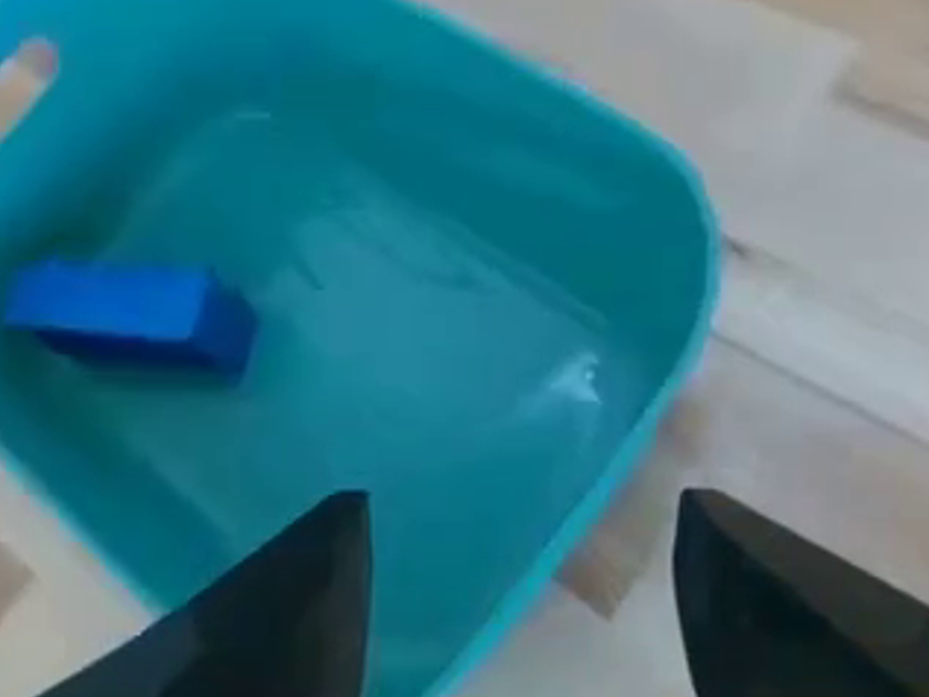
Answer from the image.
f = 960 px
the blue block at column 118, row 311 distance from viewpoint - 27 centimetres
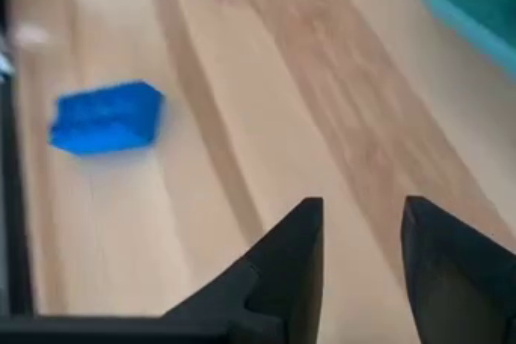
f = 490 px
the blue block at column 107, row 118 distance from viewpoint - 26 centimetres
